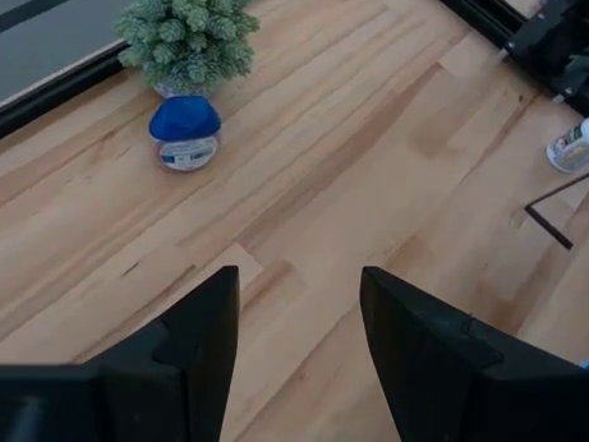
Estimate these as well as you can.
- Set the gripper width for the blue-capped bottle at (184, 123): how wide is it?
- About 6.6 cm
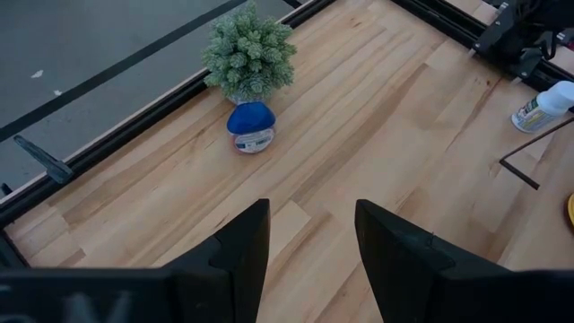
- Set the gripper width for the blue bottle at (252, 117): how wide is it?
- About 6.6 cm
